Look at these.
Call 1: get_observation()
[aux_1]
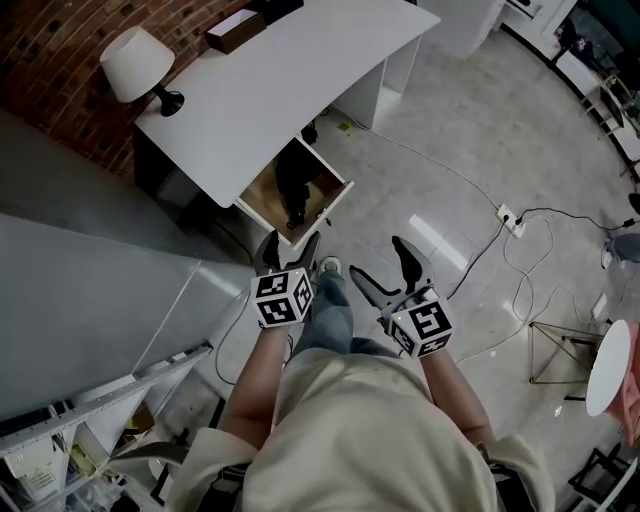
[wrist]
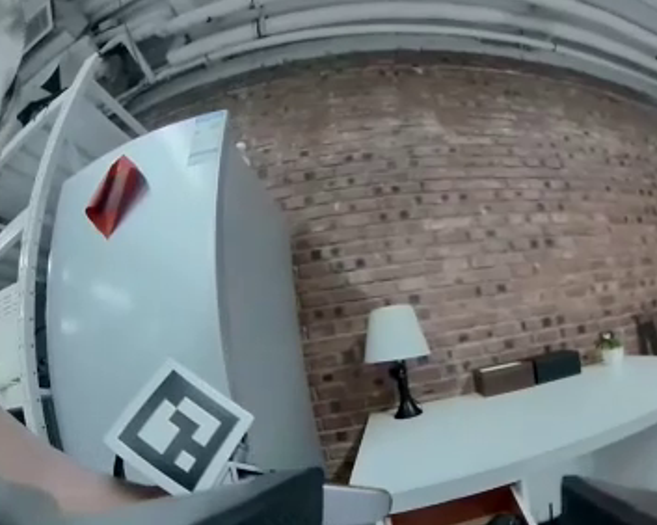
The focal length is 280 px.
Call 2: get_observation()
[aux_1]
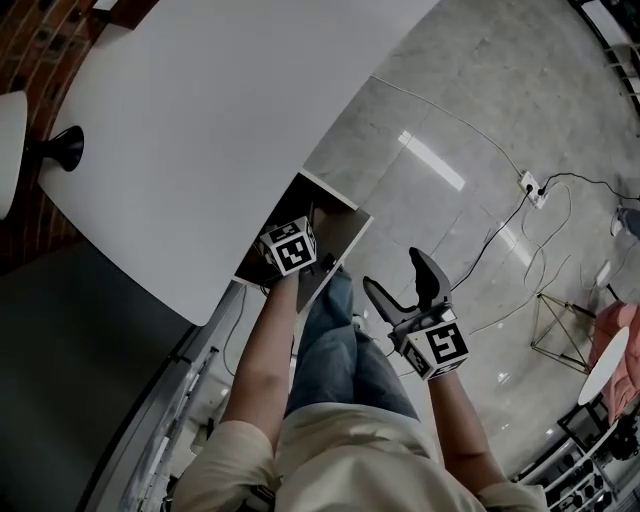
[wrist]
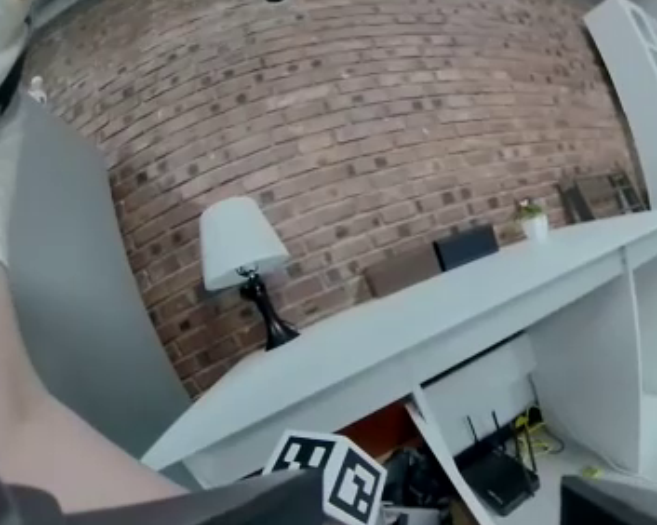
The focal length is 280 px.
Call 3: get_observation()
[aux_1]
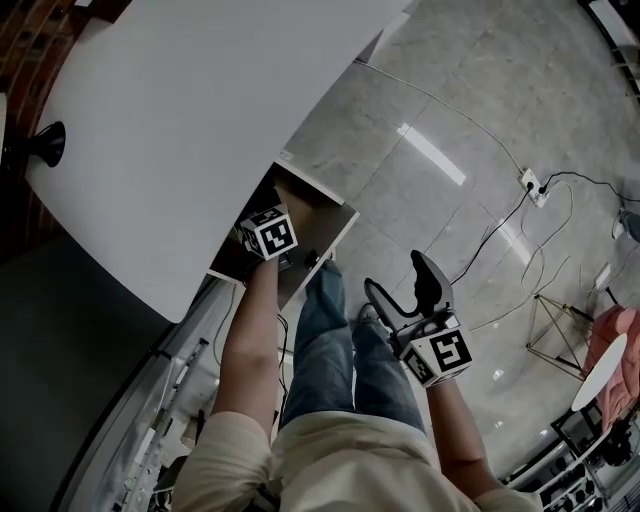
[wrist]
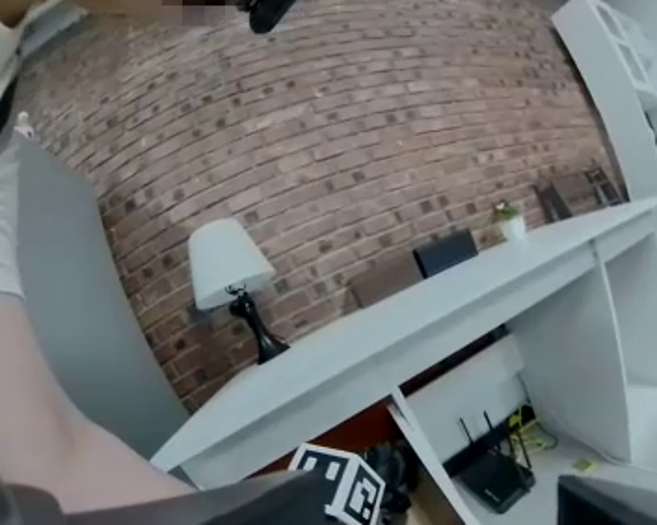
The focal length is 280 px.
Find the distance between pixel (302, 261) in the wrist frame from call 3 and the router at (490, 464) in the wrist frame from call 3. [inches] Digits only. 37.3
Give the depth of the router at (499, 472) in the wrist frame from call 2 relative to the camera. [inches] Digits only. 24.7
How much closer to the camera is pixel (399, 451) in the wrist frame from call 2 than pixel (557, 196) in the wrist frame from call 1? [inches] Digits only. 27.6
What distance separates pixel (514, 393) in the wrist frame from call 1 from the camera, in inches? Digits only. 27.7
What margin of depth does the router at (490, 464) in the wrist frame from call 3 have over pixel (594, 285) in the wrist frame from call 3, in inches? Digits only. 9.9
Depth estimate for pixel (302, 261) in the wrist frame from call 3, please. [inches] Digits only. 36.3
